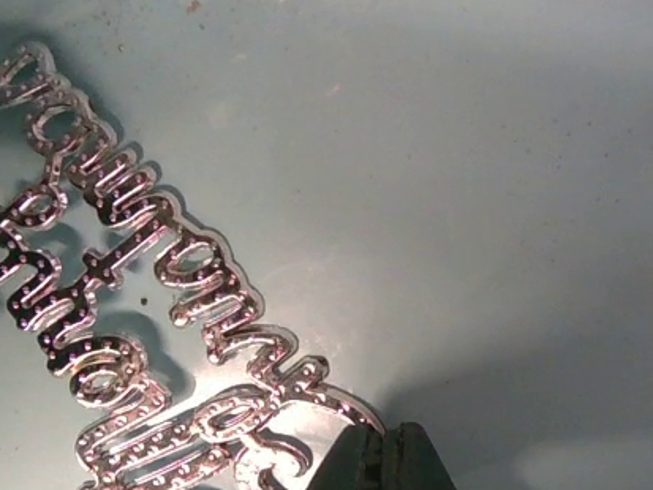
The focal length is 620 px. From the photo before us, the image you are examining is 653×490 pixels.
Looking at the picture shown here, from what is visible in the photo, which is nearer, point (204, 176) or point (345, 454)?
point (345, 454)

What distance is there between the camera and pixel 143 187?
0.372 feet

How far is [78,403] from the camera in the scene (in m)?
0.118

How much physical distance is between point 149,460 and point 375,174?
0.065 metres

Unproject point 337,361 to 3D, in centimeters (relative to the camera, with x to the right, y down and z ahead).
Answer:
(0.2, 1.9, 10.0)

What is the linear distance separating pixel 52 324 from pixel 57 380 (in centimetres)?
1.0

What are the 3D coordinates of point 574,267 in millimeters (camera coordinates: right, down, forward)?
(35, 3, 85)

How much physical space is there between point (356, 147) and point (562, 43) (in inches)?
1.32

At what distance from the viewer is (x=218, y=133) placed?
4.20 inches

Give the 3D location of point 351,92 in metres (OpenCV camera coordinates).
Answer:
(0.004, -0.024, 0.097)

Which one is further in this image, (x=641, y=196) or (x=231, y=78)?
(x=231, y=78)

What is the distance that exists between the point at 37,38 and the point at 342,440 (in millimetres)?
94

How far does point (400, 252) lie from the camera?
94mm

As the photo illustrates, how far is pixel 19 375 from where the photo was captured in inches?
4.86

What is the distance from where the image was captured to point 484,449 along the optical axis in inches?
3.61

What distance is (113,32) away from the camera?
0.114 metres

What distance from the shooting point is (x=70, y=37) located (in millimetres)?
118

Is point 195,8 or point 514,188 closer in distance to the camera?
point 514,188

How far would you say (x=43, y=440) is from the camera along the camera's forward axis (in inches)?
4.78

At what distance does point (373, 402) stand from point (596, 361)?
35 millimetres
